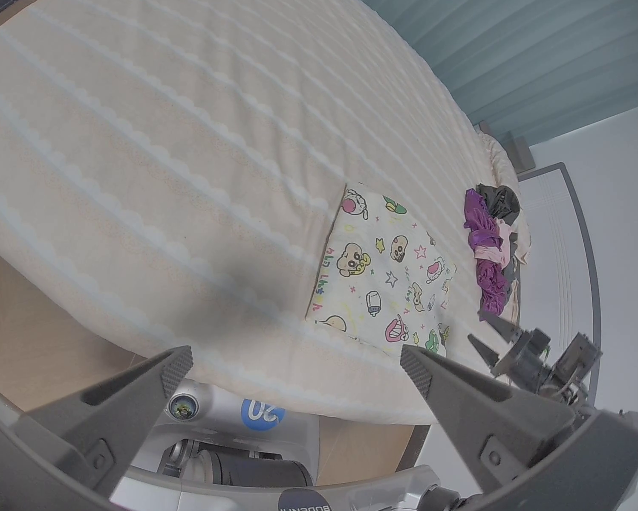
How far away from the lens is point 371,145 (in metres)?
0.40

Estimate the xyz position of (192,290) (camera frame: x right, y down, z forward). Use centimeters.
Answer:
(-12.4, 3.6, 19.8)

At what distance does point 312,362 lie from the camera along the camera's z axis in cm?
26.4

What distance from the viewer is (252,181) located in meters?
0.25

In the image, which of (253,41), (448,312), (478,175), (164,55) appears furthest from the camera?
(478,175)

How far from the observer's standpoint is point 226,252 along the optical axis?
22.2 cm

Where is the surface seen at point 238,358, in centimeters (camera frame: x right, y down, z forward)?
(-8.4, 11.2, 21.6)

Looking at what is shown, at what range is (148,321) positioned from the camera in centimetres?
17.0

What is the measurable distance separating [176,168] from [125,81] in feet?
0.50

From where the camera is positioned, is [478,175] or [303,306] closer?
[303,306]

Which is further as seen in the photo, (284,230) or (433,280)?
(433,280)

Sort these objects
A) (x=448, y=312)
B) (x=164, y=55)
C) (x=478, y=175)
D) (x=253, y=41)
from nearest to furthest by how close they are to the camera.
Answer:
1. (x=164, y=55)
2. (x=253, y=41)
3. (x=448, y=312)
4. (x=478, y=175)

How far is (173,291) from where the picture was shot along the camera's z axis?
0.613 feet

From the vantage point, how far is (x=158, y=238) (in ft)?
0.60

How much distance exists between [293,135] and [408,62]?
32.24 inches

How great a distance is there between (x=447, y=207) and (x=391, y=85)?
37.8 centimetres

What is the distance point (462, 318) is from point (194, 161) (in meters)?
0.67

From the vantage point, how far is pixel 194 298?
0.20m

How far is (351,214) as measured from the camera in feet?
0.97

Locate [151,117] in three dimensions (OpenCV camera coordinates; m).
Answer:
(-0.191, -0.160, 0.184)

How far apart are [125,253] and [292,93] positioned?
33.4 centimetres
